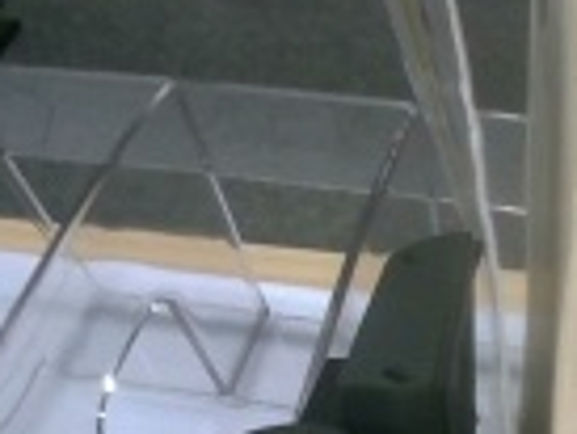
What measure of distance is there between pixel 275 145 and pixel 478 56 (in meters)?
1.22

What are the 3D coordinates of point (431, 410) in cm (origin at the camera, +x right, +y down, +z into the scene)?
(1.2, 1.6, 7.3)

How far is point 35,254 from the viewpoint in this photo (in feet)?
1.43

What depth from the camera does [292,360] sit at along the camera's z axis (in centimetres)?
36.8

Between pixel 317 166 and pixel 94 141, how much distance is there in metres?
0.08

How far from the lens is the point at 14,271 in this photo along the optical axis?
43.2 cm

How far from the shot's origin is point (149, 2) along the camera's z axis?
1.70 metres

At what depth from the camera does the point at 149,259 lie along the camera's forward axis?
41.8 cm

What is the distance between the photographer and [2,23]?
168.8cm

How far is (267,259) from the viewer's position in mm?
413

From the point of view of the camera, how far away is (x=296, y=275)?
0.40 meters

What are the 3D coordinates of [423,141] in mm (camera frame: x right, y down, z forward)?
(40, -22, 270)

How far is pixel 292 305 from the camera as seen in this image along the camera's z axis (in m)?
0.39

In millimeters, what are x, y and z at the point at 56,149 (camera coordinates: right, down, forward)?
(-75, -22, 338)
